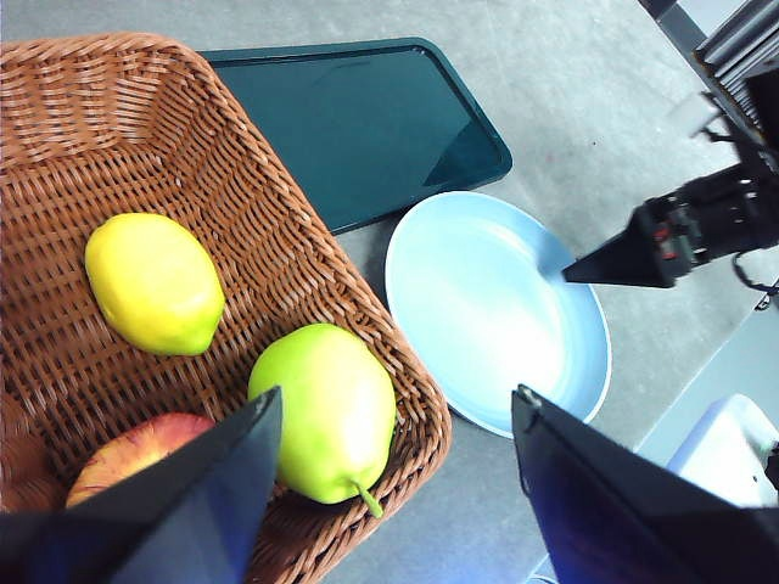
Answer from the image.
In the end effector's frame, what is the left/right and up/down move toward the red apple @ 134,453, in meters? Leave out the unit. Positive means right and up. (-0.103, -0.063)
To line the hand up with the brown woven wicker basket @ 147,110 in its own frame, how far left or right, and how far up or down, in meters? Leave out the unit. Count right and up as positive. (-0.153, 0.057)
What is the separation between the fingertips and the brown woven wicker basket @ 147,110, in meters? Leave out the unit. 0.299
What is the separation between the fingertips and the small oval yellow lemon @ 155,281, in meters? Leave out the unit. 0.177
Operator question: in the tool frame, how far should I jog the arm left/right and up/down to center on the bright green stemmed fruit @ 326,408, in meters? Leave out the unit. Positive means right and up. (-0.033, -0.064)
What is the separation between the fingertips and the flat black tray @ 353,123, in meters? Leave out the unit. 0.366
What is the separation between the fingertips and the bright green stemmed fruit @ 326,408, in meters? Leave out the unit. 0.130
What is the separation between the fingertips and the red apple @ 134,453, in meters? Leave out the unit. 0.142
